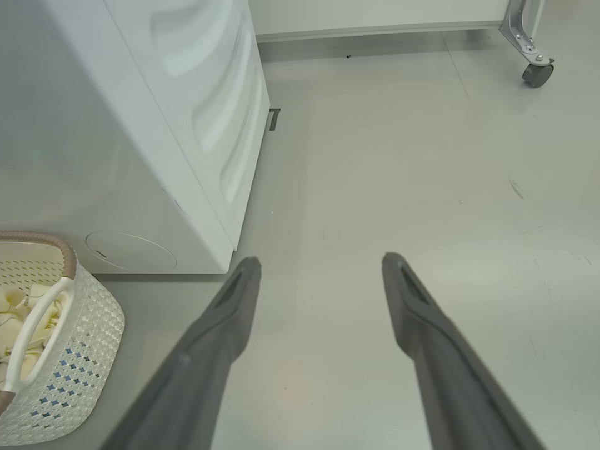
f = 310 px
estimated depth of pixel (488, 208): 48.4 cm
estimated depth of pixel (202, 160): 36.1 cm
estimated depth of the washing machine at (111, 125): 24.3 cm
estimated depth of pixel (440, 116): 63.8 cm
